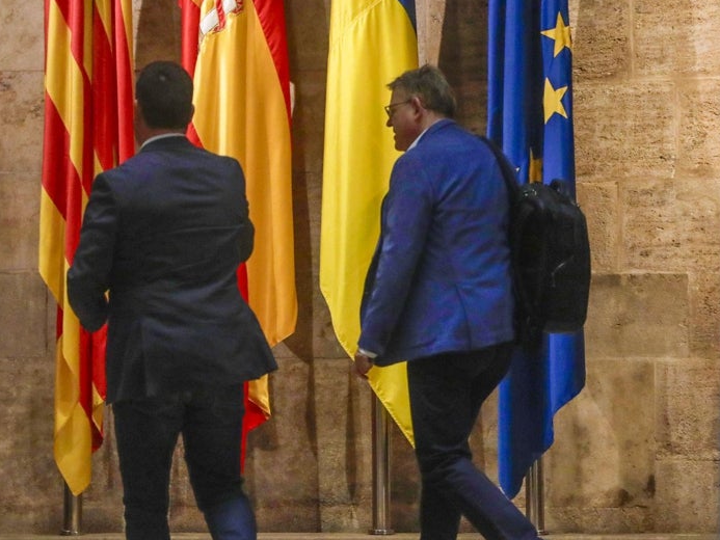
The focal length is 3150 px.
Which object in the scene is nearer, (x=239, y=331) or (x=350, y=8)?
(x=239, y=331)

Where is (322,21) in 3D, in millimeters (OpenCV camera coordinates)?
(-147, -979, 12388)

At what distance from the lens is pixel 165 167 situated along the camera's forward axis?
8.09m

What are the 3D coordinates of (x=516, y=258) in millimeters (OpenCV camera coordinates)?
(462, -35, 9282)

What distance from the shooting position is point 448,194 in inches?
358

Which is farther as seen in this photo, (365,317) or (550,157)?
(550,157)

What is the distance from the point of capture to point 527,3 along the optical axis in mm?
11545

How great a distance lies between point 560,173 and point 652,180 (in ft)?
3.35

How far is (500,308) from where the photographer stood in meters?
9.04

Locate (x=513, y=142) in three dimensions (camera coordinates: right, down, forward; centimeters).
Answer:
(55, -46, 1136)

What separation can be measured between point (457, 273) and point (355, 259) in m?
2.42

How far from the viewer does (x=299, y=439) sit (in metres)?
12.4

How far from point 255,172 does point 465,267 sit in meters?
2.79

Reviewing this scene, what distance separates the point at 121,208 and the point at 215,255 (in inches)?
12.9

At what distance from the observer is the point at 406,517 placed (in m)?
12.4

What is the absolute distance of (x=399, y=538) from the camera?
1221 centimetres

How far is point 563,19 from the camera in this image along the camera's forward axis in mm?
11584

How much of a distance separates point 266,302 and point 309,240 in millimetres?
721

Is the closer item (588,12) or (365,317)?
(365,317)

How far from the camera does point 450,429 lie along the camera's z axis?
910cm

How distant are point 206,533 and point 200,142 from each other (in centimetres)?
170
